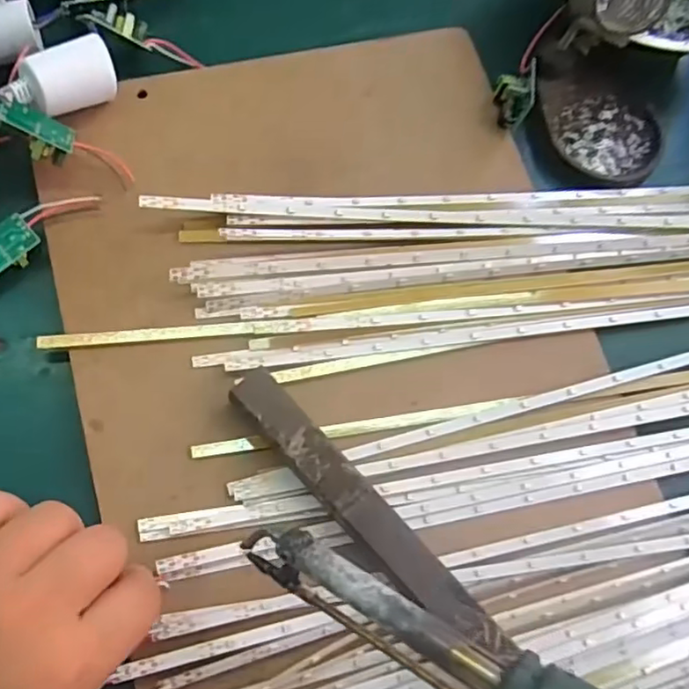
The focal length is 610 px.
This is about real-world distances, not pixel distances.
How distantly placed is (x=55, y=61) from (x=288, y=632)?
0.294 m

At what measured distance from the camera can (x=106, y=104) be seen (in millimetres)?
326

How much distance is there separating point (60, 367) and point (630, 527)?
0.284m

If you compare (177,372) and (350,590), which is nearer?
(350,590)

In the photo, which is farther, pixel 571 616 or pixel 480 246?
pixel 480 246

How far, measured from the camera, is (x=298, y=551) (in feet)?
0.707

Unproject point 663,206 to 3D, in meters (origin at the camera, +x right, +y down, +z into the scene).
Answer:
(0.163, -0.070, 0.375)

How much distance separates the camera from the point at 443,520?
293 millimetres

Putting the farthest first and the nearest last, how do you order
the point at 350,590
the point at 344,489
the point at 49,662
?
the point at 344,489, the point at 350,590, the point at 49,662

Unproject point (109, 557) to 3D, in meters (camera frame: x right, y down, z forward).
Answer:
(-0.086, 0.078, 0.202)

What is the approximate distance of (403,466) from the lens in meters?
0.293

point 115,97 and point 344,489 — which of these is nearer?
point 344,489

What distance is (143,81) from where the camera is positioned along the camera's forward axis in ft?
1.110

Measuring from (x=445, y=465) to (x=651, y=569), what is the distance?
106 millimetres

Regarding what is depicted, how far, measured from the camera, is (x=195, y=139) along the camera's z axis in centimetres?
33.5

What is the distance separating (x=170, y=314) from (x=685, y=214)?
0.278 m

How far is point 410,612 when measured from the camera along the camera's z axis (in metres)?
0.200

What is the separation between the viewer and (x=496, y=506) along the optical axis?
0.300 meters

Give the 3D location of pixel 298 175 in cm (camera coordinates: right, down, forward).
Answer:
(-2.9, -8.9, 33.8)

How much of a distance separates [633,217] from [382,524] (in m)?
0.218

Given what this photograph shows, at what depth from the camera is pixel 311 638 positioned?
259 millimetres

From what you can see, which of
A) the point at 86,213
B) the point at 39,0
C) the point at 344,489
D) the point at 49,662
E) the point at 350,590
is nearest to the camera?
the point at 49,662

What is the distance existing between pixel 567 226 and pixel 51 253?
26.9cm
